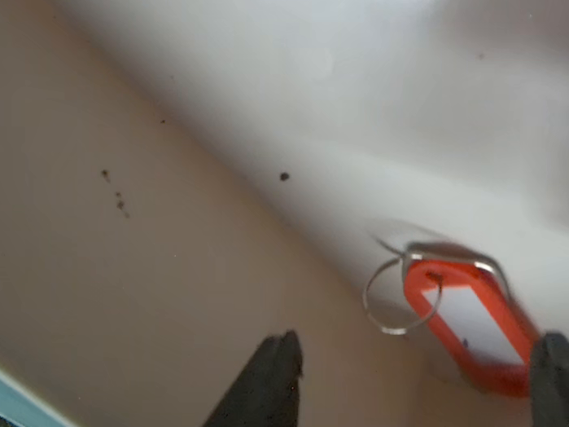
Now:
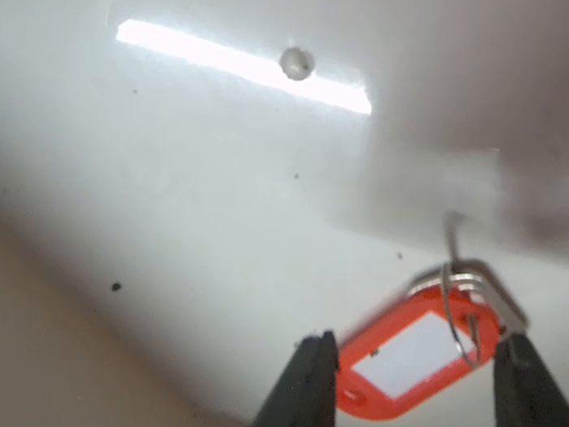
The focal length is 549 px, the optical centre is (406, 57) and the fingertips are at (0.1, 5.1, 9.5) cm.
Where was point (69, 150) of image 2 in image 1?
[227, 36]
